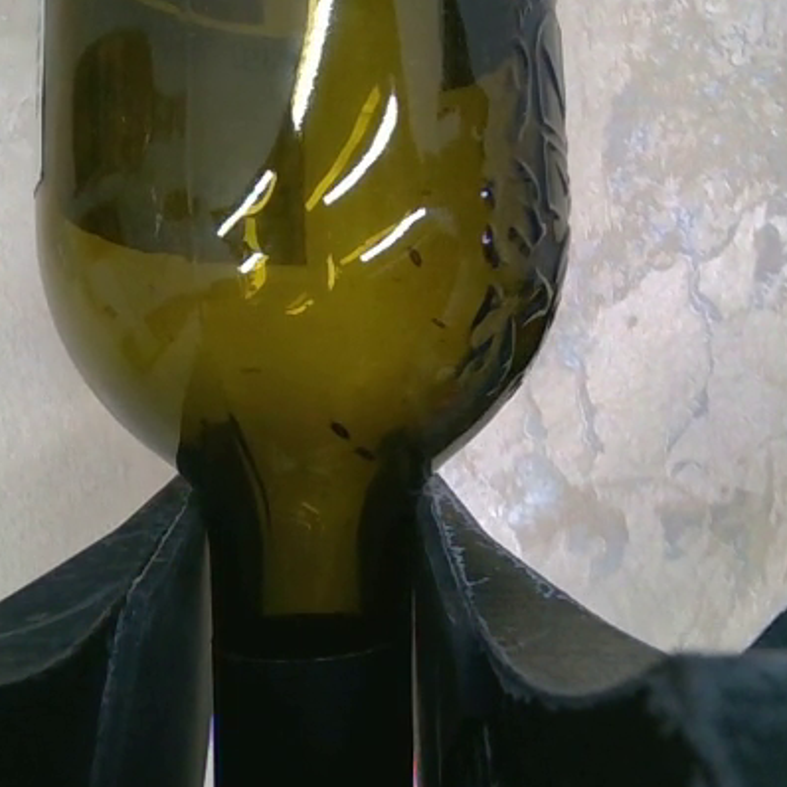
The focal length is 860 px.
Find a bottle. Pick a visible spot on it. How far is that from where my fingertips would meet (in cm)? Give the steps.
Where the fingertips would meet: pixel (319, 479), depth ≈ 14.8 cm
Bottle: pixel (299, 194), depth ≈ 9.3 cm
Ahead = object depth - fingertip depth = 9.3 - 14.8 = -5.5 cm
Right of the fingertips ≈ 0.1 cm
Down from the fingertips ≈ -4.0 cm
Distance = sqrt(ahead^2 + right^2 + down^2) = sqrt((-5.5)^2 + 0.1^2 + (-4.0)^2) = 6.8 cm
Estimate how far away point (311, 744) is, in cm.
10.7
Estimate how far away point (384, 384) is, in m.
0.100
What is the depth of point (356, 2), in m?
0.093
